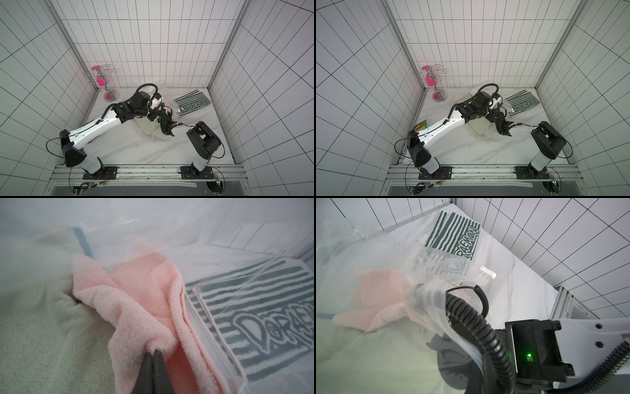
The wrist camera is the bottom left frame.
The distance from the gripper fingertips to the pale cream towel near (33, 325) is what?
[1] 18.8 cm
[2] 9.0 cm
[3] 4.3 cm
[1] 18.8 cm
